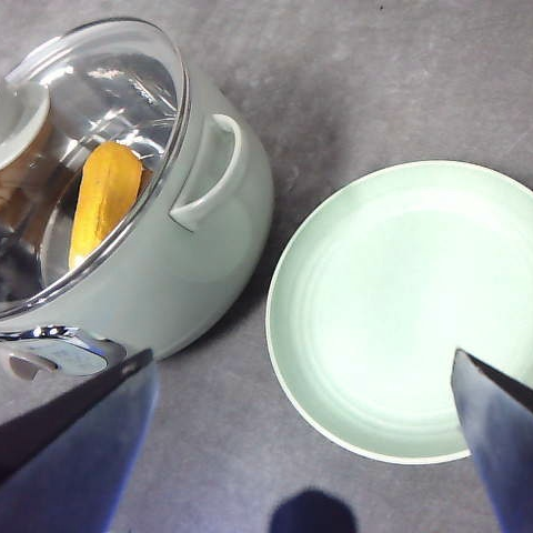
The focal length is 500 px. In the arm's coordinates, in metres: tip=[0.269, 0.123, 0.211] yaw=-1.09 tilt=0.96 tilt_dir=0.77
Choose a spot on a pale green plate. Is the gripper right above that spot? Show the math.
Pale green plate: pixel (431, 258)
Where the gripper would land: (427, 472)
Error right in the picture ≈ 0.020 m
Error up in the picture ≈ 0.136 m
Picture right, in the arm's axes = (cos(yaw), sin(yaw)) = (cos(-1.09), sin(-1.09)) = (0.462, -0.887)
Picture up, in the arm's axes = (-sin(yaw), cos(yaw)) = (0.887, 0.462)
Move = error right · picture right + error up · picture up = 0.020 · (0.462, -0.887) + 0.136 · (0.887, 0.462) = (0.130, 0.045) m
Goal = tip + move = (0.269, 0.123) + (0.130, 0.045) = (0.399, 0.168) m
Distance to move = √(0.130² + 0.045²) = 0.138 m
Lined up (within 0.02 m)? 0.138 ≥ 0.02, so no
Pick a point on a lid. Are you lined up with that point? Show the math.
Lid: pixel (104, 82)
Where the gripper would land: (427, 472)
Error right in the picture ≈ -0.218 m
Error up in the picture ≈ 0.301 m
Picture right, in the arm's axes = (cos(yaw), sin(yaw)) = (cos(-1.09), sin(-1.09)) = (0.462, -0.887)
Picture up, in the arm's axes = (-sin(yaw), cos(yaw)) = (0.887, 0.462)
Move = error right · picture right + error up · picture up = -0.218 · (0.462, -0.887) + 0.301 · (0.887, 0.462) = (0.166, 0.332) m
Goal = tip + move = (0.269, 0.123) + (0.166, 0.332) = (0.435, 0.455) m
Distance to move = √(0.166² + 0.332²) = 0.371 m
Lined up (within 0.02 m)? 0.371 ≥ 0.02, so no
